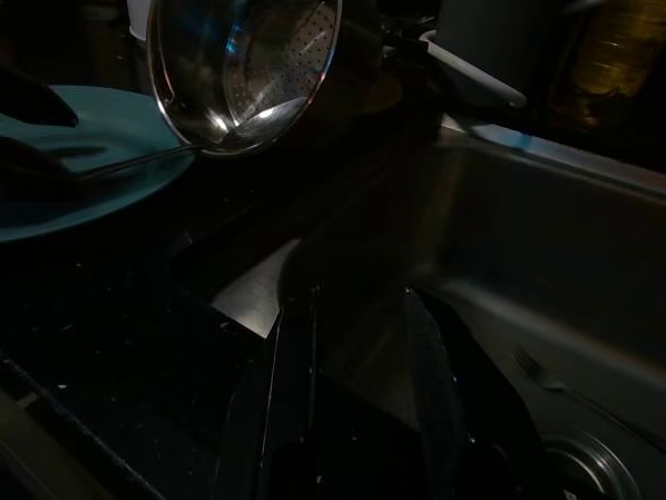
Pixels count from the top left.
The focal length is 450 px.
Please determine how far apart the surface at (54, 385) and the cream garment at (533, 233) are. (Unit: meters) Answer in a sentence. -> I can't find the cream garment in this picture.
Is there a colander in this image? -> yep
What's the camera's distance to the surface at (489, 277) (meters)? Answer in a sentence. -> The picture puts the surface at (489, 277) at a depth of 0.530 m.
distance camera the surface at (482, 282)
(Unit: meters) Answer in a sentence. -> The surface at (482, 282) appears at a camera distance of 0.534 m.
